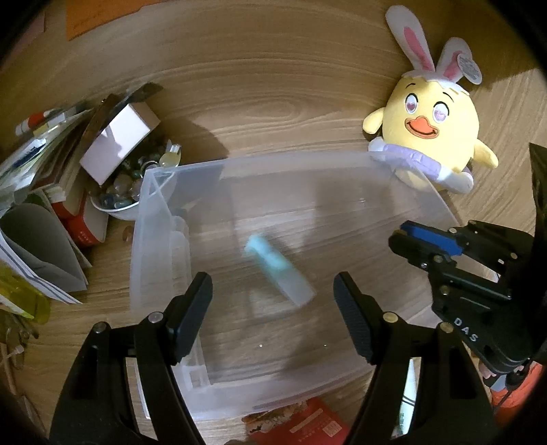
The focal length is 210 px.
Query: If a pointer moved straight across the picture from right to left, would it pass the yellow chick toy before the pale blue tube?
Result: Yes.
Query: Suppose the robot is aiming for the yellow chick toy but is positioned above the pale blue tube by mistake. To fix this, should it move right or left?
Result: Right.
